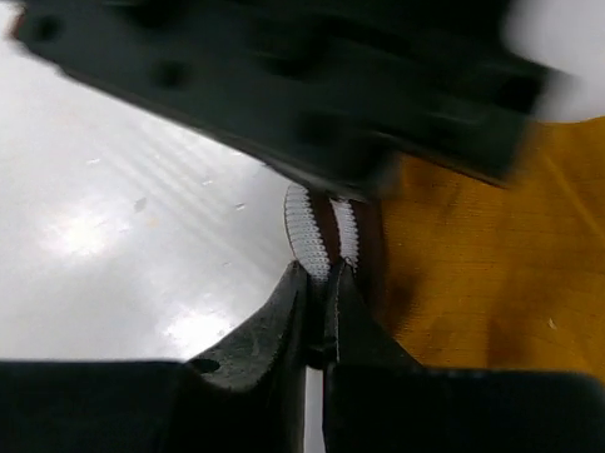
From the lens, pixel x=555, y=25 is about 15.6 cm away.
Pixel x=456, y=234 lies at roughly 15.3 cm from the camera.
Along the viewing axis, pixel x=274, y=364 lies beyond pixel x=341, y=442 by 4.6 cm.
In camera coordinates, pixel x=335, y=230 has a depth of 14.3 cm.
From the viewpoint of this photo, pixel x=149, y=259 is 16.4 cm away.
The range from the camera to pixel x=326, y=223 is 14.2 cm.
